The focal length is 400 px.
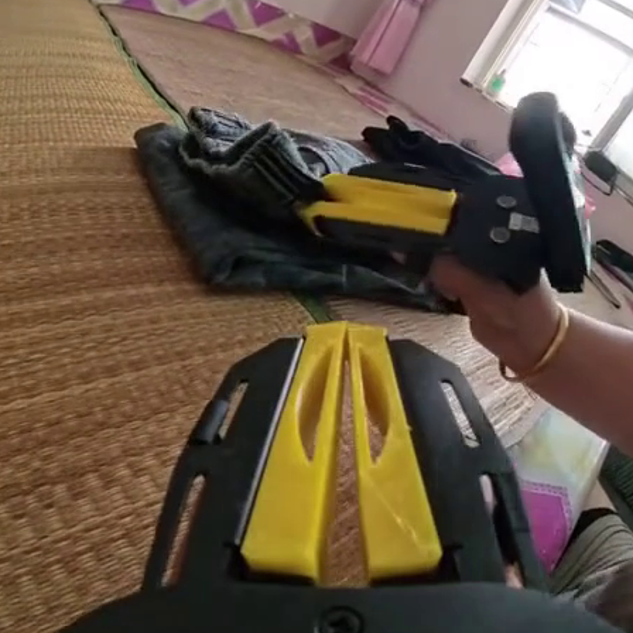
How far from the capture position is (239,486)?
0.073m

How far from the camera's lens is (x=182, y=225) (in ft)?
1.082

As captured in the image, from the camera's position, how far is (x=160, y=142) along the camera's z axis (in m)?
0.378

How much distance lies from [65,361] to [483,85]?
6.613 feet

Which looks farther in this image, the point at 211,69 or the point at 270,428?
the point at 211,69

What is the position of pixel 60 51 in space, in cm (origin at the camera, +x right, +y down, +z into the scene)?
(-50.5, -50.4, 58.1)

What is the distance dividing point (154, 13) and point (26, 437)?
177.2 cm

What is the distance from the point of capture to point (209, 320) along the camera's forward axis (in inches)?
11.17

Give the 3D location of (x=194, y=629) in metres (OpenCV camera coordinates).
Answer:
(-0.018, 0.044, 0.046)

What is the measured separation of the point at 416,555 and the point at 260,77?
1199 mm

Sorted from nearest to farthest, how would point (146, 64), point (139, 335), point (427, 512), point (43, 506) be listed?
point (427, 512)
point (43, 506)
point (139, 335)
point (146, 64)

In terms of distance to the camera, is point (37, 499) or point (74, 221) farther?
point (74, 221)

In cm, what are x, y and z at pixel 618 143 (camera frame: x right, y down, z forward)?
(127.2, -75.0, 130.2)

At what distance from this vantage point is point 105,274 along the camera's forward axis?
0.268 metres

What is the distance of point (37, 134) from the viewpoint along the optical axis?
0.354 metres

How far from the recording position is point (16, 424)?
0.564 feet

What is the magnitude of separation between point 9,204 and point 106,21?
1077 millimetres

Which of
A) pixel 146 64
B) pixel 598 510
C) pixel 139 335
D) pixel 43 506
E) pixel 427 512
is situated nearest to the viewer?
pixel 427 512

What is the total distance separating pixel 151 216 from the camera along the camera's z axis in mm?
336

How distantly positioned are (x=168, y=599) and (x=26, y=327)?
22.8 cm

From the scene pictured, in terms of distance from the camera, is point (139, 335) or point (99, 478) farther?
point (139, 335)

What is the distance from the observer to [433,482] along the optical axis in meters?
0.072

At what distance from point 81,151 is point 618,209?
170.0 cm
